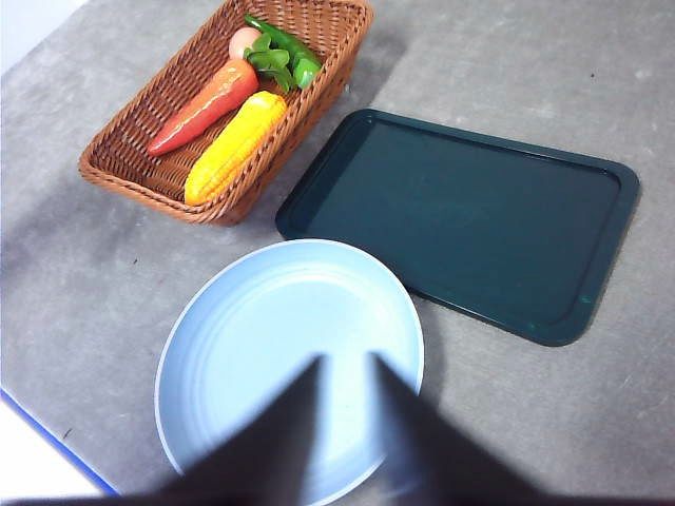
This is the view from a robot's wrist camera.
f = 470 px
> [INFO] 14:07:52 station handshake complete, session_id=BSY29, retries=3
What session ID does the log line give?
The session ID is BSY29.
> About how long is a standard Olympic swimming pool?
A standard Olympic swimming pool is 50 metres long.
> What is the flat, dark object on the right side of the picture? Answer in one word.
Tray
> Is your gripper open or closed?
It looks slightly open.
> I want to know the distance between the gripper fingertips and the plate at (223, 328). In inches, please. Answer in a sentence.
It measures 11.3 in.
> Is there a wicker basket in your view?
Yes, there is.
